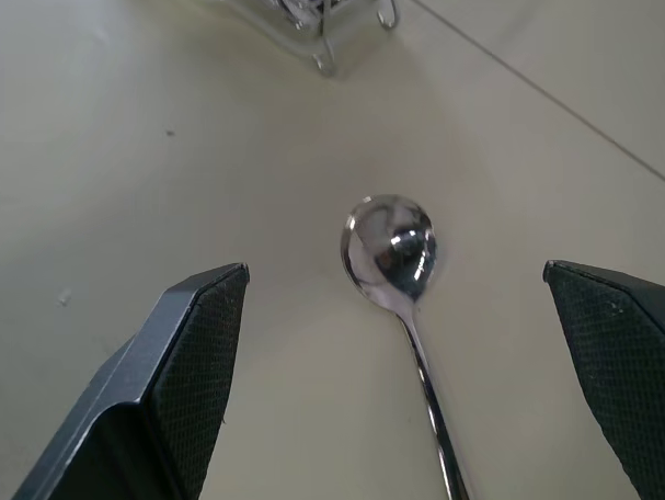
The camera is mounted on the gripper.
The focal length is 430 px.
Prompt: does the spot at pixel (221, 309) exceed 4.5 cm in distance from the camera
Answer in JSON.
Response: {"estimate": true}

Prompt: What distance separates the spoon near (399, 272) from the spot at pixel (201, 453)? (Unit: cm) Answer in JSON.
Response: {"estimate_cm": 13.6}

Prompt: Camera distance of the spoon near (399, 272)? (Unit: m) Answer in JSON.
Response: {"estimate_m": 0.194}

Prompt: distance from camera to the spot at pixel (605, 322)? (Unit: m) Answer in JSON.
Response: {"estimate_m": 0.080}

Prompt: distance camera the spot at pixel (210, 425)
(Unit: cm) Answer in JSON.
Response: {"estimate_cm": 7.6}

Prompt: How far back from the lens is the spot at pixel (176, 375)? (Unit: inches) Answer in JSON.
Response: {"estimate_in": 2.5}

